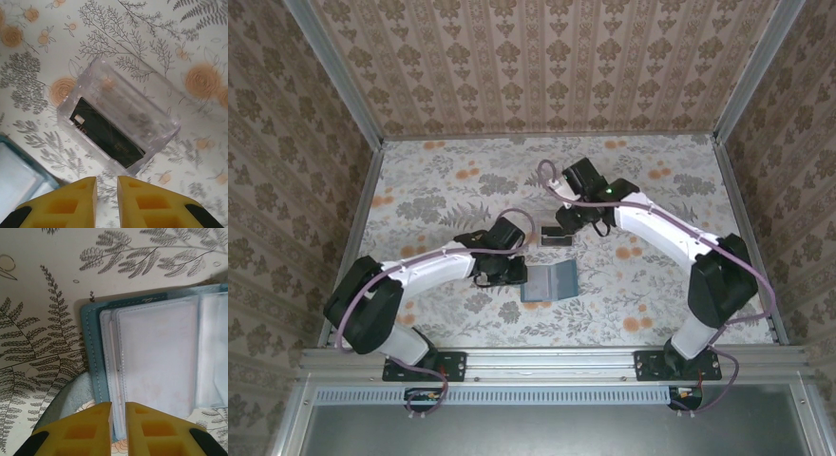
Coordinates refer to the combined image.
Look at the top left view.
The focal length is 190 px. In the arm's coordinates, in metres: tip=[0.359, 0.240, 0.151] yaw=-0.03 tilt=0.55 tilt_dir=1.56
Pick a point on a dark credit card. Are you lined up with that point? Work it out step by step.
Dark credit card: at (108, 133)
Spot straight below the gripper: (107, 159)
Gap right in the image ≈ 0.001 m
Gap up in the image ≈ 0.027 m
Image right, in the arm's axes = (cos(yaw), sin(yaw)) = (cos(-0.03), sin(-0.03)) = (1.000, -0.030)
Image up, in the arm's axes = (-sin(yaw), cos(yaw)) = (0.030, 1.000)
Move = gap right · image right + gap up · image up = 0.001 · (1.000, -0.030) + 0.027 · (0.030, 1.000) = (0.002, 0.027) m
Goal = tip + move = (0.359, 0.240) + (0.002, 0.027) = (0.361, 0.267) m
Distance to move = √(0.002² + 0.027²) = 0.027 m
Lined up (within 0.02 m)? 0.027 ≥ 0.02, so no
